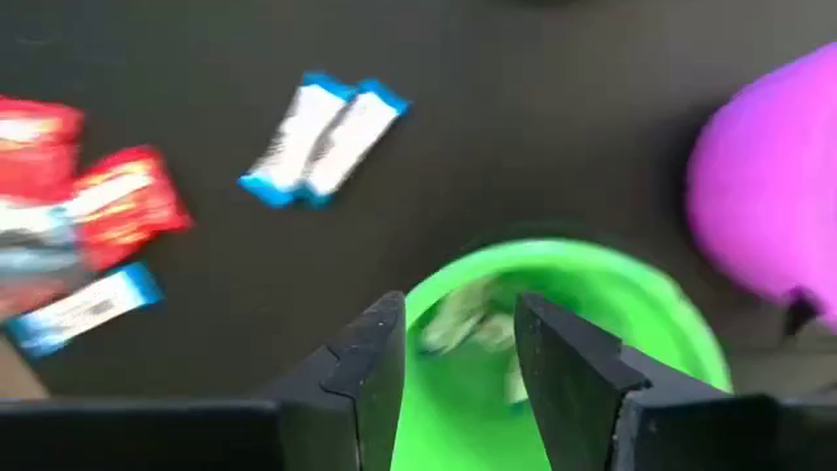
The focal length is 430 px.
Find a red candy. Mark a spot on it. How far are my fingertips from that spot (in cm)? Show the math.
Where the fingertips would meet: at (468, 308), depth ~ 10.9 cm
Red candy: at (126, 207), depth ~ 30.5 cm
Forward = object depth - fingertip depth = 30.5 - 10.9 = 19.6 cm
Right of the fingertips ~ -22.9 cm
Down from the fingertips ~ -3.9 cm
Straight-line distance = sqrt(forward**2 + right**2 + down**2) = sqrt(19.6**2 + (-22.9)**2 + (-3.9)**2) = 30.4 cm
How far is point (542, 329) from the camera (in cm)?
8.5
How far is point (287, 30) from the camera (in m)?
0.301
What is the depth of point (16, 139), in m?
0.303
